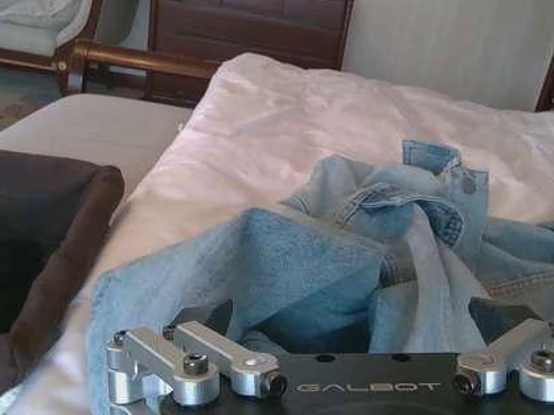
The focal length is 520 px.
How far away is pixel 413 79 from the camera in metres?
3.626

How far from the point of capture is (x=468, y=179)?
0.523 meters

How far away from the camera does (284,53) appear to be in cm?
309.1

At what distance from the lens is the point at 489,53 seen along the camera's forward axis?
3.543m

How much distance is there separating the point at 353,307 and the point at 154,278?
0.497ft

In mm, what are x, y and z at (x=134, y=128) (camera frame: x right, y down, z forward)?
(-369, -206, 1388)

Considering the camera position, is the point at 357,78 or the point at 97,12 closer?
the point at 357,78

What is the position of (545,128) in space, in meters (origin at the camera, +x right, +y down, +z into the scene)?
(0.827, -0.242, 1.529)

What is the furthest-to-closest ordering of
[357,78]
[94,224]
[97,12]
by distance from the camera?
[97,12]
[357,78]
[94,224]

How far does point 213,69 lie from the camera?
5.538ft

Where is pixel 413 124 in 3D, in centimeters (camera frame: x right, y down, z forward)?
(30.6, -18.6, 114.6)

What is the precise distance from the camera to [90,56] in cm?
167.1

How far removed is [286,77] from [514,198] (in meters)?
0.787

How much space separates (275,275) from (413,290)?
12.6cm

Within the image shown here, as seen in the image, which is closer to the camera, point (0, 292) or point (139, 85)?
point (0, 292)

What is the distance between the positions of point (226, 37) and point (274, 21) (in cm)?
29.4

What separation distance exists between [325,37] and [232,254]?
2968mm

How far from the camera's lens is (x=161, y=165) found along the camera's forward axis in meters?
0.708

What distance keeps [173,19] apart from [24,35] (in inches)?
30.58

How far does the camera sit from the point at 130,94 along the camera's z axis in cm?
325.0

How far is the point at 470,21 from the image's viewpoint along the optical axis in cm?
345.9

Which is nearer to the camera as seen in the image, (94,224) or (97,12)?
(94,224)

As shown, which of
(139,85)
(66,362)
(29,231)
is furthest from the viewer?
(139,85)
